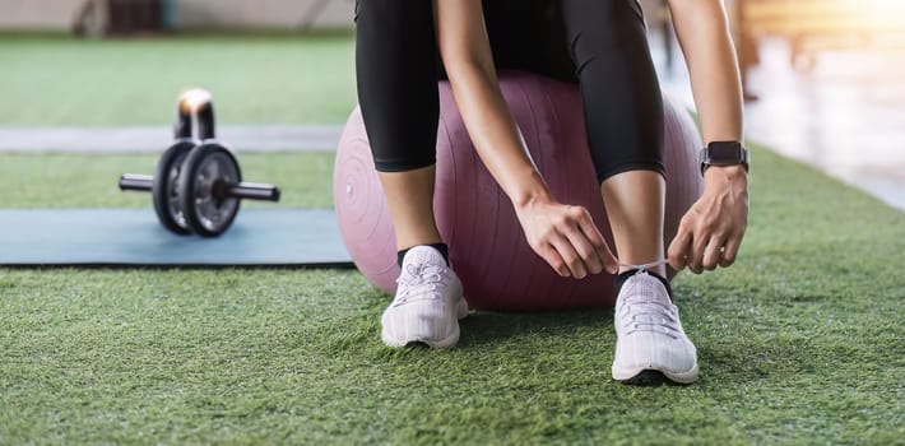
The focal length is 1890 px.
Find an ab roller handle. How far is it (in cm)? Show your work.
Location: (217, 191)
Opposite edges: (120, 181), (278, 194)
Span in pixels = sqrt((278 - 120)^2 + (194 - 181)^2) = 159 px
Physical span ≈ 31.1 cm
Distance from the camera = focal length * physical span / span in pixels = 1890 * 31.1 / 159 = 369.7 cm
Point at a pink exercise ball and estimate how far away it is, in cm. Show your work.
Location: (491, 209)
Opposite edges: (340, 224), (697, 168)
Span in pixels = sqrt((697 - 340)^2 + (224 - 168)^2) = 361 px
Physical span ≈ 55.0 cm
Distance from the camera = focal length * physical span / span in pixels = 1890 * 55.0 / 361 = 288.0 cm
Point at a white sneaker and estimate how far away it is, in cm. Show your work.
Location: (650, 335)
Opposite edges: (632, 275), (662, 381)
Span in pixels = sqrt((662 - 632)^2 + (381 - 275)^2) = 110 px
Physical span ≈ 15.0 cm
Distance from the camera = focal length * physical span / span in pixels = 1890 * 15.0 / 110 = 257.7 cm
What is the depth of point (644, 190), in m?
2.613
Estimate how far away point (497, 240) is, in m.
2.851
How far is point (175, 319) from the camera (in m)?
2.959
